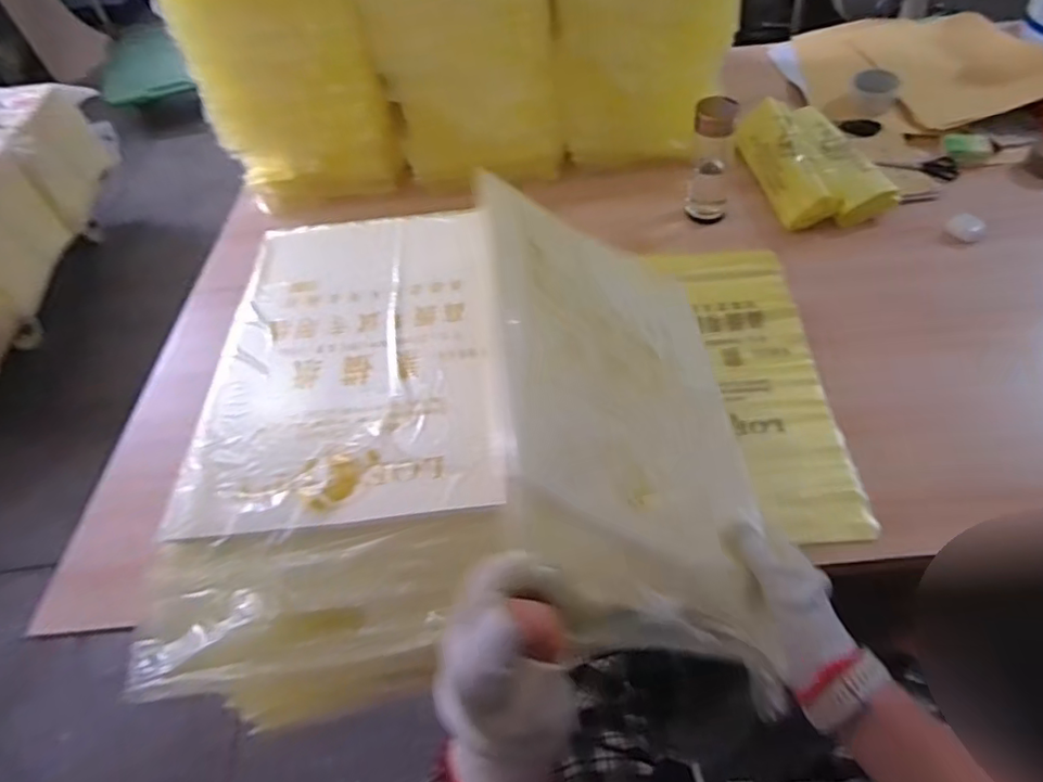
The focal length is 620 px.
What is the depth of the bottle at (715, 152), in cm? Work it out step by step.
Edge pixels: (719, 95), (702, 224)
True size parallel to the image plane ≈ 20.5 cm
Size in the image = √((719 - 702)² + (224 - 95)²) = 130 px
Depth = focal length · true size / size in the image = 620 · 20.5 / 130 = 97.8 cm
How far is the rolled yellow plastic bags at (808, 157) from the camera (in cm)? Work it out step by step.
Edge pixels: (761, 101), (855, 226)
True size parallel to the image plane ≈ 26.6 cm
Size in the image = √((855 - 761)² + (226 - 101)²) = 156 px
Depth = focal length · true size / size in the image = 620 · 26.6 / 156 = 105.7 cm
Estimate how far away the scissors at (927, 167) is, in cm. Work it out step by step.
Edge pixels: (875, 162), (954, 180)
True size parallel to the image plane ≈ 13.8 cm
Size in the image = √((954 - 875)² + (180 - 162)²) = 81 px
Depth = focal length · true size / size in the image = 620 · 13.8 / 81 = 105.6 cm
